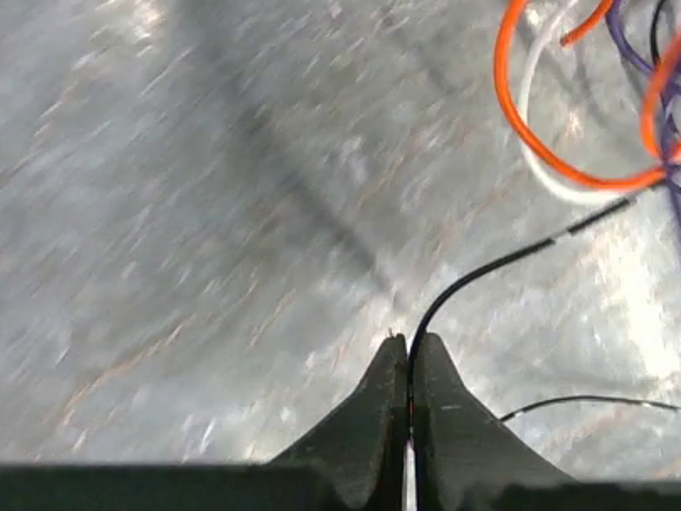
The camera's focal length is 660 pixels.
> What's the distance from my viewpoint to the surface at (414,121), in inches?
Approximately 5.5 inches.
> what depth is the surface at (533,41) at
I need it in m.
Close to 0.133 metres.
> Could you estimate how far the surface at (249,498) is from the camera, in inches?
Somewhere near 1.3 inches.
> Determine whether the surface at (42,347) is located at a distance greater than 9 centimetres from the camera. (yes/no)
Yes.
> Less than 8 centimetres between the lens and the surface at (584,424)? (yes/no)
No.
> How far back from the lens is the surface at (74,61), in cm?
Close to 12.8 centimetres.
